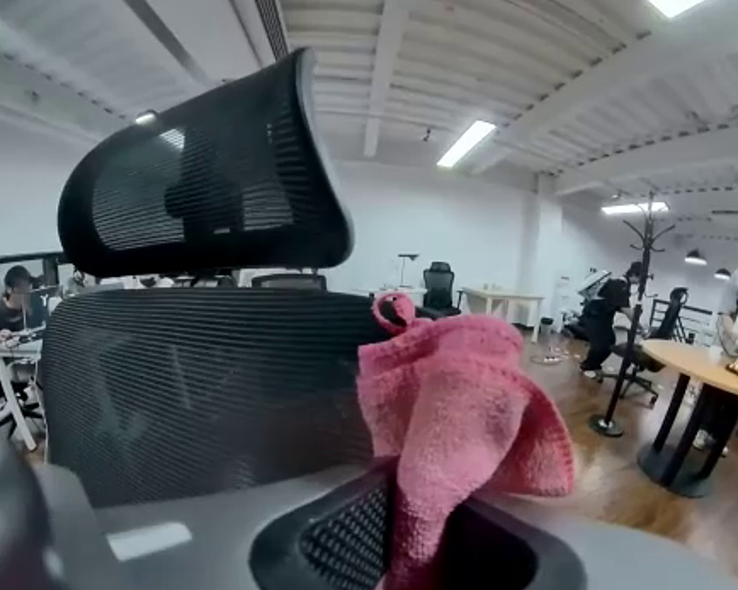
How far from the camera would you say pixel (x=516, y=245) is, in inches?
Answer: Roughly 149.1 in.
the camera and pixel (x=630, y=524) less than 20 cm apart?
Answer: no
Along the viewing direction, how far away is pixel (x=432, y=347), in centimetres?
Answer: Roughly 10.2 cm.
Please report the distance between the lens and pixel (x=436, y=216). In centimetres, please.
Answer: It's roughly 372.2 cm from the lens.
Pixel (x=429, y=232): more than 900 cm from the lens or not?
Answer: no
